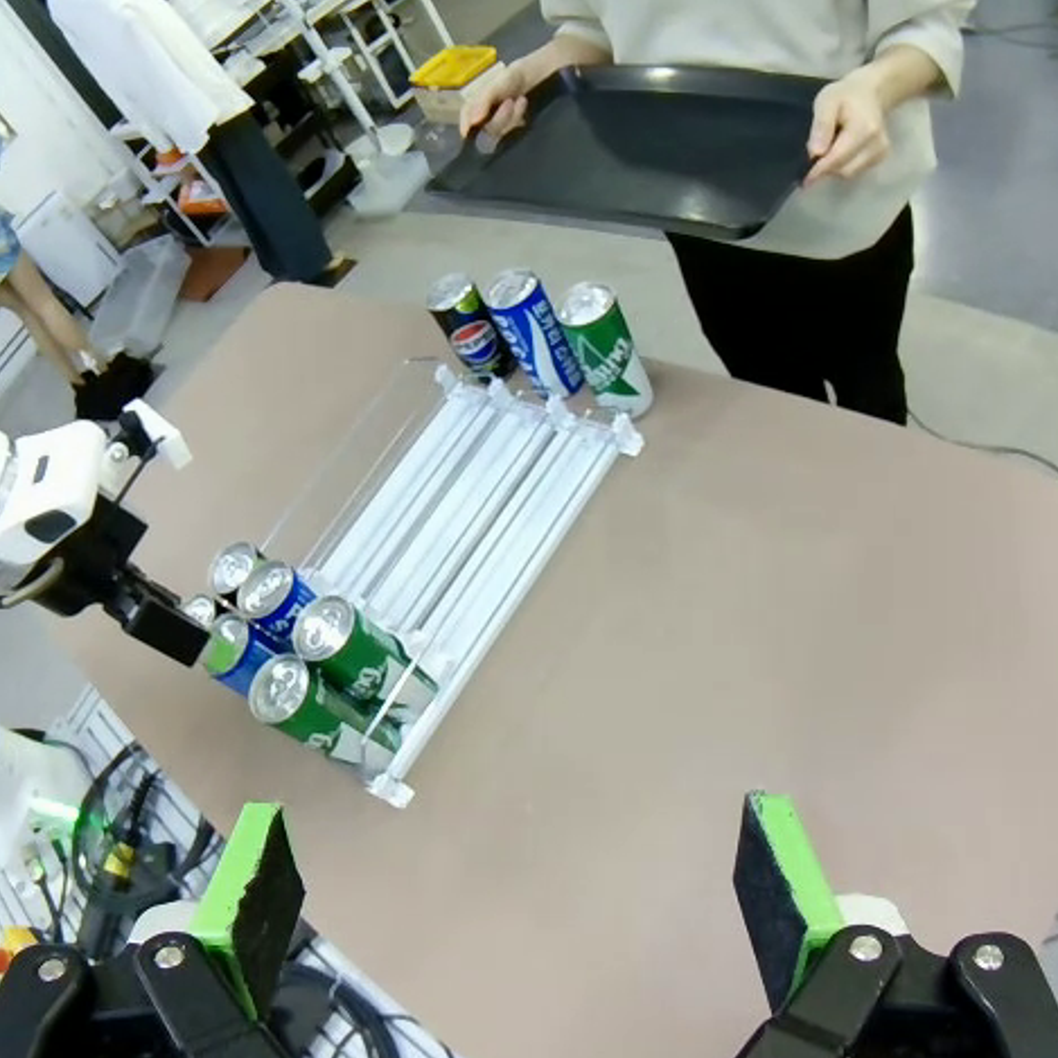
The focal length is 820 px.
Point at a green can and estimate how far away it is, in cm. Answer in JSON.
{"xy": [359, 655], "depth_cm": 57.4}
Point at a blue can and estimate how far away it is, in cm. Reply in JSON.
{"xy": [519, 305], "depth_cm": 69.0}
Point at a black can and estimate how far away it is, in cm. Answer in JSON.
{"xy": [454, 301], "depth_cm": 75.1}
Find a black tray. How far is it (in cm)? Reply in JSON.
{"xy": [695, 152], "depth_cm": 71.2}
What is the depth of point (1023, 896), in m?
0.430
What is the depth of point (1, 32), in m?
2.896
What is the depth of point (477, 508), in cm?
75.5
